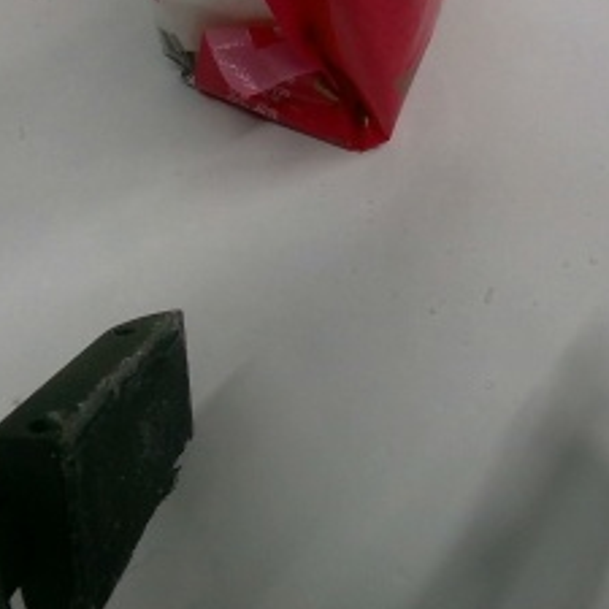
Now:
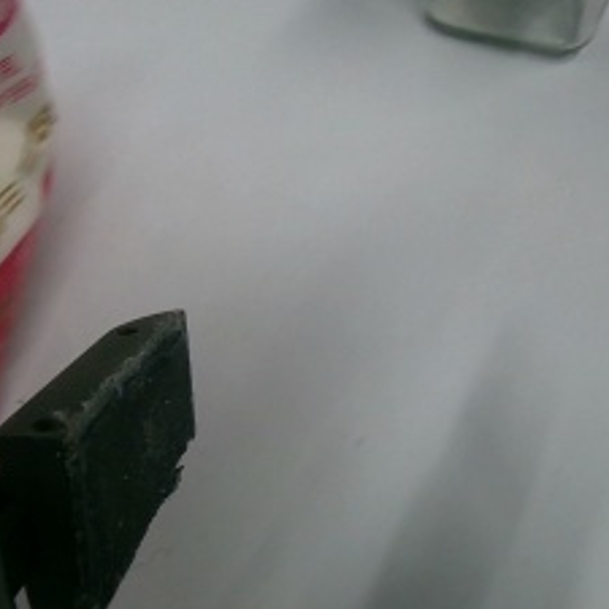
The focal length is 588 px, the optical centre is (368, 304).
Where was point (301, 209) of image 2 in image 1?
out of view
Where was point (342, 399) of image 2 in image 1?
out of view
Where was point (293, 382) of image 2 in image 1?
out of view
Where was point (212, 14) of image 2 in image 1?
out of view
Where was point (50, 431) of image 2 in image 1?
on the gripper
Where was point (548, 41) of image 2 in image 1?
out of view
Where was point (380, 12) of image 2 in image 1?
out of view
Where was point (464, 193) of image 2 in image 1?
out of view
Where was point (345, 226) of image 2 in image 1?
out of view
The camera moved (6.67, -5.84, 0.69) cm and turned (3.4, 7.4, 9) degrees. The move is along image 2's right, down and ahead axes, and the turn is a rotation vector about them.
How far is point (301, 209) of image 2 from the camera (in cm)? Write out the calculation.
Same point in image 1: out of view, so can't triangulate
Depth by eye: about 18.1 cm
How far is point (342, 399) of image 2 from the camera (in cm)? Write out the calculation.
Same point in image 1: out of view, so can't triangulate
Depth by eye: about 14.8 cm
